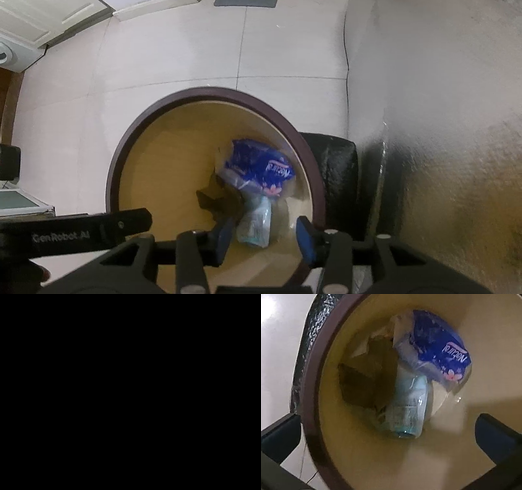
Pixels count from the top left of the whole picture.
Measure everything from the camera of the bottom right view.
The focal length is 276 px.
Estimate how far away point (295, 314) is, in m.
0.678
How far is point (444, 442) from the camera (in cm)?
37.2
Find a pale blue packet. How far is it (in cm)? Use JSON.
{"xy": [409, 408], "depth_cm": 41.5}
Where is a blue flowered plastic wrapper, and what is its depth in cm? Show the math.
Location: (440, 352)
Edges: (416, 373), (448, 323)
Span in pixels = √((448 - 416)² + (373 - 323)²) = 59 px
Actual span ≈ 8.5 cm
Distance from the camera = focal length · actual span / span in pixels = 276 · 8.5 / 59 = 39.8 cm
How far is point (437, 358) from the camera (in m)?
0.382
